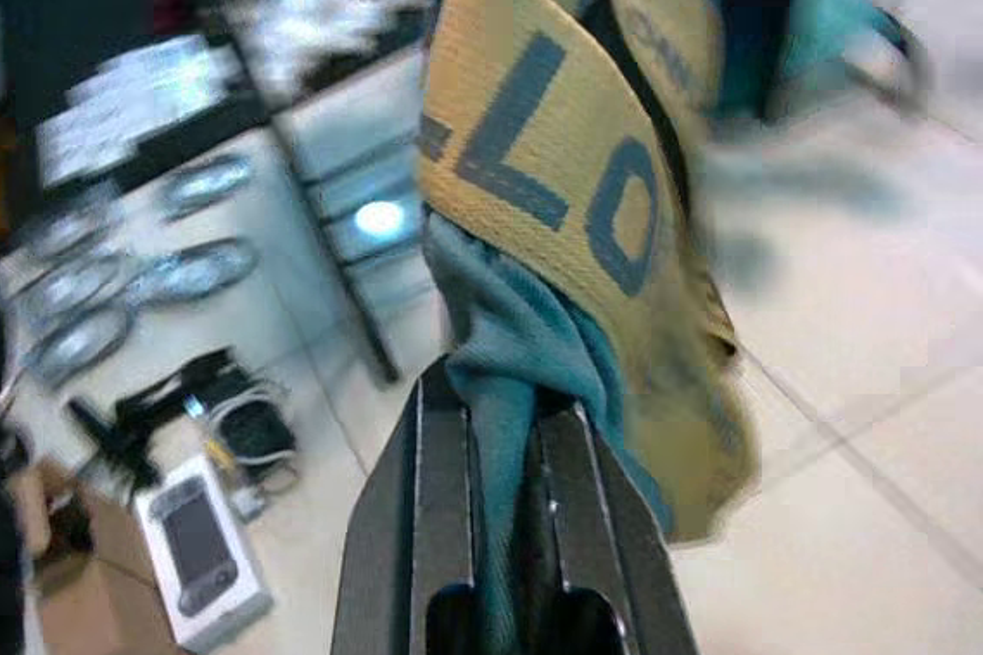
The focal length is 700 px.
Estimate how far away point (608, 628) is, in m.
0.06
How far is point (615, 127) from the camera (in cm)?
9.4
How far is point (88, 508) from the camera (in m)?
0.85
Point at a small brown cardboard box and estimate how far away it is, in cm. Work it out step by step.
Position in the image: (106, 624)
Endpoints: (40, 596), (150, 569)
Apparent span = √((150 - 40)² + (596 - 569)²) = 113 px
Actual span ≈ 13.4 cm
Depth = focal length · actual span / apparent span = 700 · 13.4 / 113 = 83.0 cm
